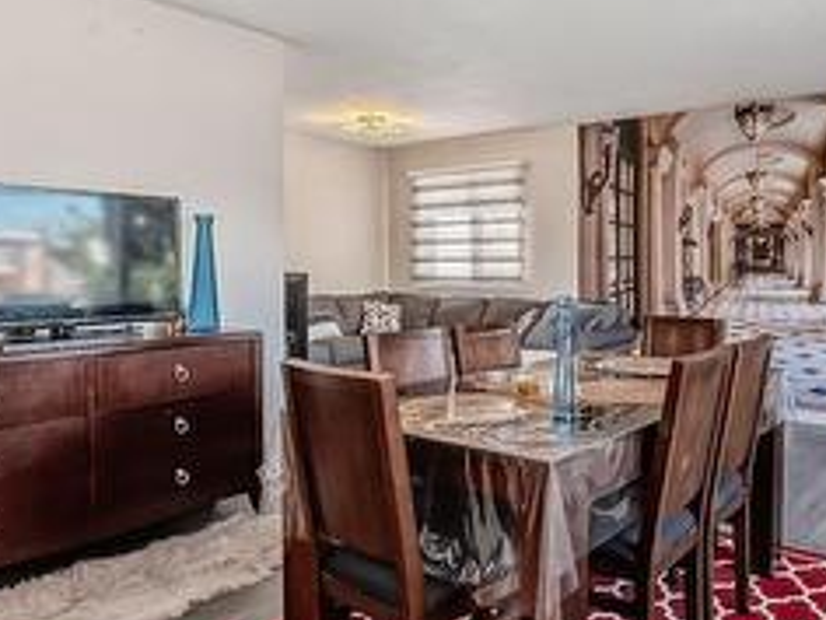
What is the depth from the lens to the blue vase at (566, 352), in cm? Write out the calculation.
Edge pixels: (564, 296), (563, 424)
Real span across the line of sight ≈ 36.7 cm
Apparent span = √((564 − 563)² + (424 − 296)²) = 128 px
Focal length ≈ 760 px
Depth = focal length × real span ÷ apparent span = 760 × 36.7 ÷ 128 = 217.9 cm
